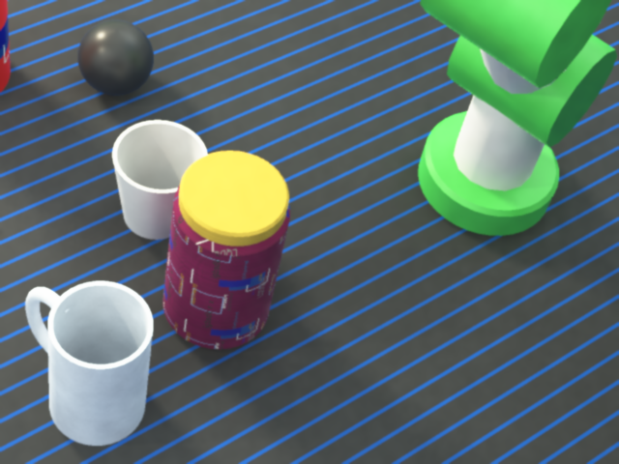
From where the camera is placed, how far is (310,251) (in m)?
1.098

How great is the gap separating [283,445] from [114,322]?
0.159 m

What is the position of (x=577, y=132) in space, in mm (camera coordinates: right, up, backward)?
(253, 93, -1229)

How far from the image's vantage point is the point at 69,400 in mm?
918

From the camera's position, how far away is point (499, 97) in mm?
1030

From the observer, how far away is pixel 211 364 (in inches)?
40.05

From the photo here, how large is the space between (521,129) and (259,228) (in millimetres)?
267

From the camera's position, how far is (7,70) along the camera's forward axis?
114.1 centimetres

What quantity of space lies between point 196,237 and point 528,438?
31.2 centimetres

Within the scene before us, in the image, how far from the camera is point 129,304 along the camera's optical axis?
3.038 ft

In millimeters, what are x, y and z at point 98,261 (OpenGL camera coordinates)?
(-172, -24, -1060)

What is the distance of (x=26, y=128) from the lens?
1133mm

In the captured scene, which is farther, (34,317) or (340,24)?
(340,24)

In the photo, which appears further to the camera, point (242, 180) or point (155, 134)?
point (155, 134)

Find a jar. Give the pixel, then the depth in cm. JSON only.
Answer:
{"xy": [224, 248], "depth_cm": 92.0}

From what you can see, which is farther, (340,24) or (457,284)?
(340,24)

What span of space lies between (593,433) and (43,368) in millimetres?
432

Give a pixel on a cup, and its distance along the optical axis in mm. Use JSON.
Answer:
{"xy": [154, 167], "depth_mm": 1090}

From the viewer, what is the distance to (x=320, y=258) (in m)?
1.095
